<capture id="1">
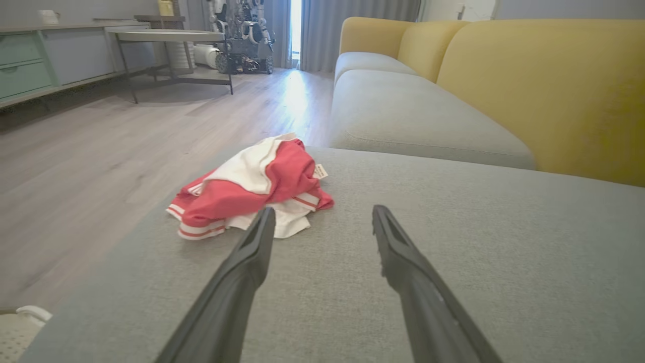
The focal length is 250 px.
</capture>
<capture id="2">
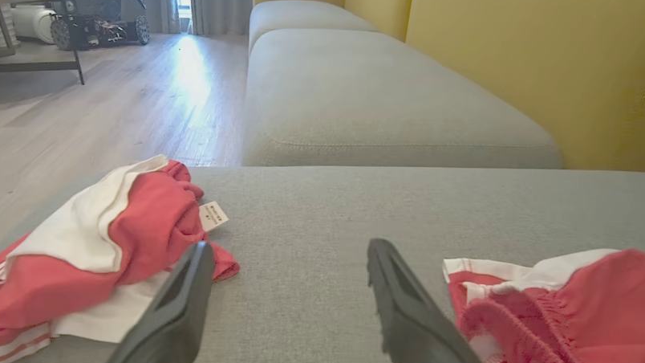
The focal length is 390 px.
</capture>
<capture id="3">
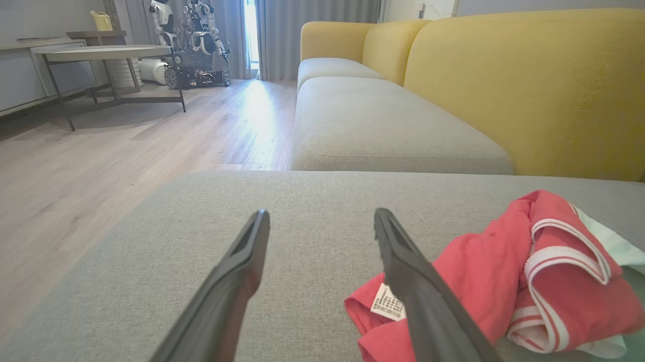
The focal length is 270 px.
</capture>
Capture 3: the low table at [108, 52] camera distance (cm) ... 162.3
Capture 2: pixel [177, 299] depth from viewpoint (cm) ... 7.8
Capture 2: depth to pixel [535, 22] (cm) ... 88.7
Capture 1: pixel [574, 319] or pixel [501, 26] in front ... pixel [574, 319]
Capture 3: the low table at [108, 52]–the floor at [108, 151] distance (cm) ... 70.3
